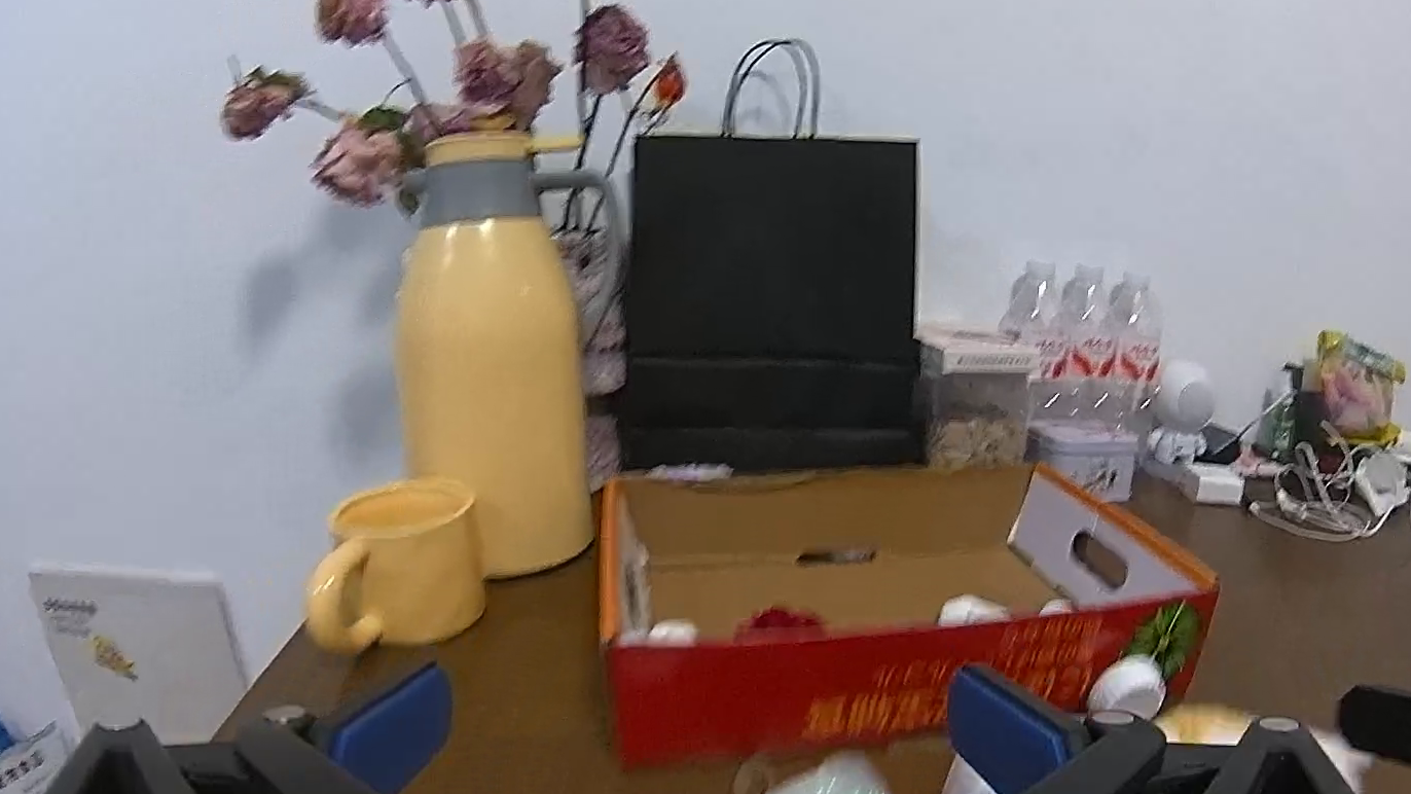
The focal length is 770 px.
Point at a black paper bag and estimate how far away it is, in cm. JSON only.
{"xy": [772, 301], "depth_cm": 65.0}
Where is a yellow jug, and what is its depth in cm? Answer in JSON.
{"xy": [489, 373], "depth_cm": 49.5}
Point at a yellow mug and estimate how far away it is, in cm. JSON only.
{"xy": [407, 563], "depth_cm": 42.7}
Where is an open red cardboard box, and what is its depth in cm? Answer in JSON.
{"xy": [864, 683], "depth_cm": 33.2}
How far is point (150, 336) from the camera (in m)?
0.747
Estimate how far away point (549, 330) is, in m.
0.512
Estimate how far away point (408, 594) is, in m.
0.433
